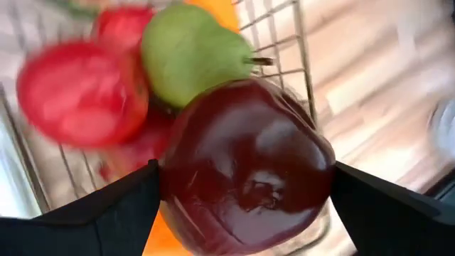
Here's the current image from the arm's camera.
1. Does the green pear sit left of your fingertips?
Options: Yes | No
Yes
2. Toward the green pear located at (189, 52), how far does the dark red glossy apple located at (244, 174) need to go in each camera direction: left/right, up/down, forward/back?
Options: left 3 cm, down 7 cm, forward 8 cm | right 3 cm, down 7 cm, forward 8 cm | right 3 cm, up 7 cm, forward 8 cm | left 3 cm, up 7 cm, forward 8 cm
left 3 cm, up 7 cm, forward 8 cm
